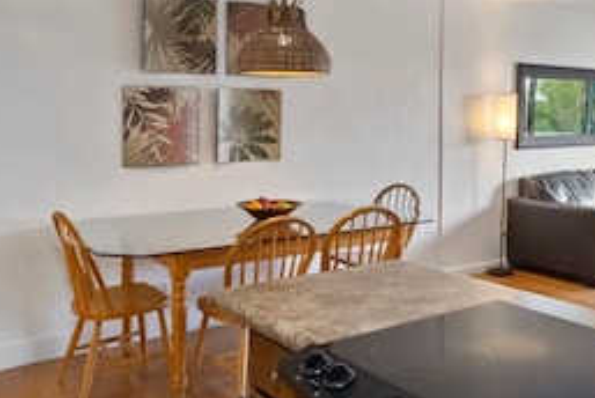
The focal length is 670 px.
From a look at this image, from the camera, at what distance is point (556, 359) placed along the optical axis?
4.26 feet

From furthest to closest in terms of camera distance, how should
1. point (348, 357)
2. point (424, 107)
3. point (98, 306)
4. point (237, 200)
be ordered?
point (424, 107) > point (237, 200) > point (98, 306) > point (348, 357)

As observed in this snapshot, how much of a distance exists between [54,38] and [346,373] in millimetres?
3009

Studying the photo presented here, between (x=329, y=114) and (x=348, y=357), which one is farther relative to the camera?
(x=329, y=114)

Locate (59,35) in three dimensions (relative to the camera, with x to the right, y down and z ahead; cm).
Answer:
(-125, -88, 365)

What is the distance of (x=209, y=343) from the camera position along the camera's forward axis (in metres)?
4.02

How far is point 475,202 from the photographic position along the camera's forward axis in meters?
5.55

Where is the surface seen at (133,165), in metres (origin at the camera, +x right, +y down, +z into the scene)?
(-0.91, -0.21, 3.92)

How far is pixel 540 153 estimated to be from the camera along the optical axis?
235 inches

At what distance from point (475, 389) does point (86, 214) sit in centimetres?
305

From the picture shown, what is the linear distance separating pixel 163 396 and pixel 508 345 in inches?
91.8

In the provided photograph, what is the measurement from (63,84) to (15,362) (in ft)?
4.79

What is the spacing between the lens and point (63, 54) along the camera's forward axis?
3.68m

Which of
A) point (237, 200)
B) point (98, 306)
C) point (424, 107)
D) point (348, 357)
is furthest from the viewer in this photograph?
point (424, 107)

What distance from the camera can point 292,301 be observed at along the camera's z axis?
1.71 meters

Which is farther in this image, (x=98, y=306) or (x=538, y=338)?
(x=98, y=306)

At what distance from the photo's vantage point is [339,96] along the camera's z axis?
4605 mm

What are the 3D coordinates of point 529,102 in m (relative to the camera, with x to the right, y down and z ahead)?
(2.09, -0.87, 5.78)

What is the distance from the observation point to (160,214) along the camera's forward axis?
13.2ft

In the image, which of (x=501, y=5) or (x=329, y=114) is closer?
(x=329, y=114)

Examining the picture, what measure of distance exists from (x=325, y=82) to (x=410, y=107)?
2.74ft

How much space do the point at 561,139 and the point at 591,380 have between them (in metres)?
5.37

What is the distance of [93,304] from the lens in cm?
323
